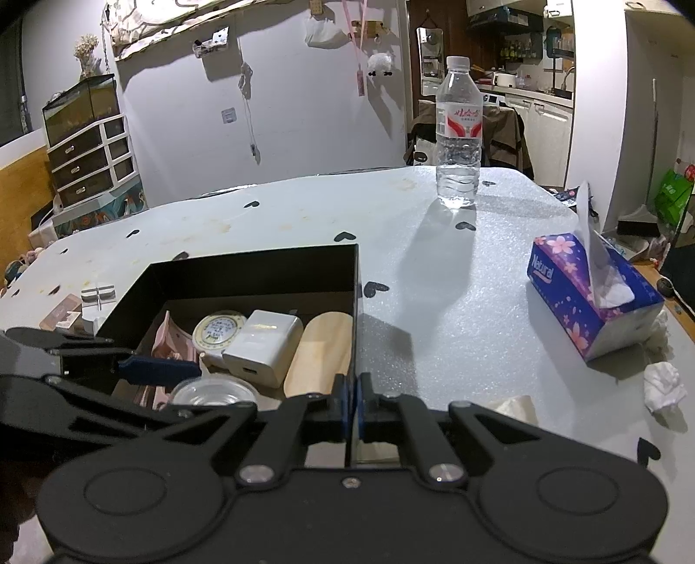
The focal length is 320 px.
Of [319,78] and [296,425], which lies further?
[319,78]

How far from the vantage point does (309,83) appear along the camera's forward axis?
0.967 metres

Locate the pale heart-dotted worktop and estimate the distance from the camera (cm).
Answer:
(434, 304), 28.7 cm

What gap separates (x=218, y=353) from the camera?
234mm

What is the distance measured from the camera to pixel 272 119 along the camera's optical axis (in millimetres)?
1045

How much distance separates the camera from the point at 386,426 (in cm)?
9.0

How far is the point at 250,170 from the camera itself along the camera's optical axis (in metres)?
1.153

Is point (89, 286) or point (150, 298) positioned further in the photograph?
point (89, 286)

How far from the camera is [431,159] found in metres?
1.063

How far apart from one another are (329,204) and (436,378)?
1.143 feet

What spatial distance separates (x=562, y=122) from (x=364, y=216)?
1.843 m

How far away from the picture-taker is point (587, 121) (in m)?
1.194

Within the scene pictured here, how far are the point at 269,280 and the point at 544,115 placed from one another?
2200mm

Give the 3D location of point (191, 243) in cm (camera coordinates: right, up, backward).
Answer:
(-24.4, 8.6, -43.7)

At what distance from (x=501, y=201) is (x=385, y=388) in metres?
0.383

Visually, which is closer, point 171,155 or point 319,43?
point 319,43

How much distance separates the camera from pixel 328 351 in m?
0.217

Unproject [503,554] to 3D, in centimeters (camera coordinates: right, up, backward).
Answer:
(2.2, -3.7, -3.2)
